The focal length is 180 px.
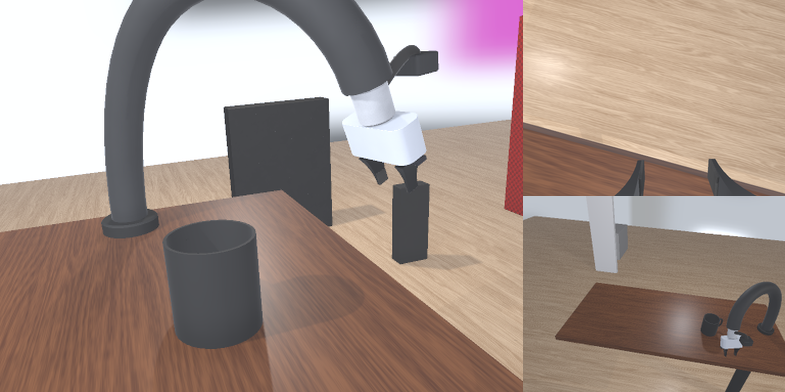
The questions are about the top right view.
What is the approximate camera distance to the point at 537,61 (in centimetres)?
105.9

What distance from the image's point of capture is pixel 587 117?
102.5 cm

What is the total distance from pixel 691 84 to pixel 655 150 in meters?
0.420

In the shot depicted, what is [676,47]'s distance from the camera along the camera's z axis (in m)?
1.030

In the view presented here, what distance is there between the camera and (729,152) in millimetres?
977

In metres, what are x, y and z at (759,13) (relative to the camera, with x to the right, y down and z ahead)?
(0.623, -0.502, 1.023)

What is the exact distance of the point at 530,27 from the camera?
1.075 meters

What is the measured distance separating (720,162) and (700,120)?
0.823ft

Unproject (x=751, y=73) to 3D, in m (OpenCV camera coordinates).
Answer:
(0.557, -0.138, 1.001)

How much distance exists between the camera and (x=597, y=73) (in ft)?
3.409

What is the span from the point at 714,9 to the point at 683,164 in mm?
908

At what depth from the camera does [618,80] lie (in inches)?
40.60

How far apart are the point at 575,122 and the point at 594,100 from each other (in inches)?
6.07

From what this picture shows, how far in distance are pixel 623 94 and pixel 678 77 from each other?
32.6 centimetres

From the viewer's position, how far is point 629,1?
1.061 meters

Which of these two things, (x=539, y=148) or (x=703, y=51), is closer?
(x=539, y=148)

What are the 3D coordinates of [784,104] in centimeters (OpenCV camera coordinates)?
(73.5, 3.5, 98.1)

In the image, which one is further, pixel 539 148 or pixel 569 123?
pixel 569 123

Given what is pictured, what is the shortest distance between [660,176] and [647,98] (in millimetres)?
808

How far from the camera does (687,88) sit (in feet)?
3.317
